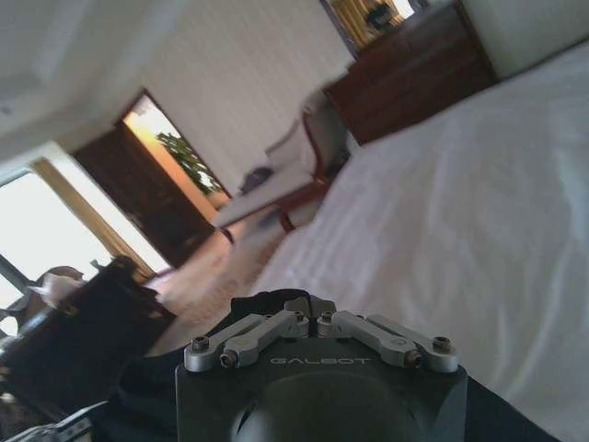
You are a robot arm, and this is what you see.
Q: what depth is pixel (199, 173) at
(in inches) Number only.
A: 226.0
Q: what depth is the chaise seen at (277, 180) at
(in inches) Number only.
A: 147.5
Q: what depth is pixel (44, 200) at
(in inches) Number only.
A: 188.4
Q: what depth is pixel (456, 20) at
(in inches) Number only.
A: 93.1
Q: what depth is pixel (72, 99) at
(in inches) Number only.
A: 166.6
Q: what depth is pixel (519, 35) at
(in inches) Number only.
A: 102.5
